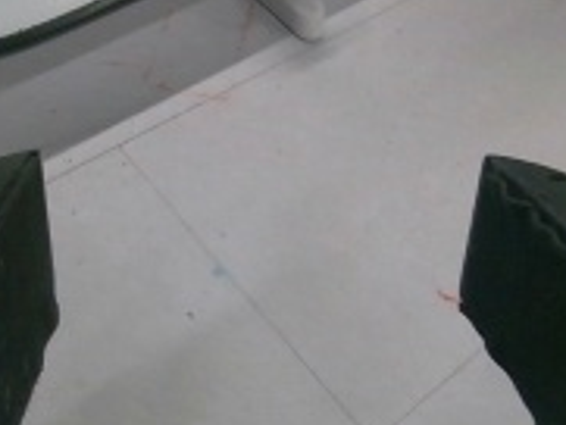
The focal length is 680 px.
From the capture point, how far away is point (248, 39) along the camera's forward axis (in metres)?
0.20

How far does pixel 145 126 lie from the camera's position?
17.1 cm

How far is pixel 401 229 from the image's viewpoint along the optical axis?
0.17m

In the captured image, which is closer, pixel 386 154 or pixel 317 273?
pixel 317 273

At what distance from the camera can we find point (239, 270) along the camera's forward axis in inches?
6.02

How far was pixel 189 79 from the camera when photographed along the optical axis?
0.18 m

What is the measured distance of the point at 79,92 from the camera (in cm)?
17.5

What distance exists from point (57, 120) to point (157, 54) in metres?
0.04

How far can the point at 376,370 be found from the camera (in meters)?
0.14

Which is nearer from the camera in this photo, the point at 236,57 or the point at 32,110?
the point at 32,110

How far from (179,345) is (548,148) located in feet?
0.38

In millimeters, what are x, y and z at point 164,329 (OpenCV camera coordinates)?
(-25, 25, 141)

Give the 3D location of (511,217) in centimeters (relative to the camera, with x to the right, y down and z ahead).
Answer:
(3.1, 0.1, 9.7)

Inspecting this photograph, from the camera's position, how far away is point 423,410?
0.14 metres

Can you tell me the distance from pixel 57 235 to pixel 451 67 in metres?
0.12

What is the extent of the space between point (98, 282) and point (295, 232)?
4.8 centimetres

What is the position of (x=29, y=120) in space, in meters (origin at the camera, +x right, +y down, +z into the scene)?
(-0.064, -0.023, 0.167)

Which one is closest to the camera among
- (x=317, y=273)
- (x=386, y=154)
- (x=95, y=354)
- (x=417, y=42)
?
(x=95, y=354)

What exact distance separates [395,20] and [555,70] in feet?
0.16

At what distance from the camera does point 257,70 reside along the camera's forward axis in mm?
190

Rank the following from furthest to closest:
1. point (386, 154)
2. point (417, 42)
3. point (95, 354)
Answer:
1. point (417, 42)
2. point (386, 154)
3. point (95, 354)

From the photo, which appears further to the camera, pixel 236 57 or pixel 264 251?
pixel 236 57

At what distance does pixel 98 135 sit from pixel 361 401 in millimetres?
89
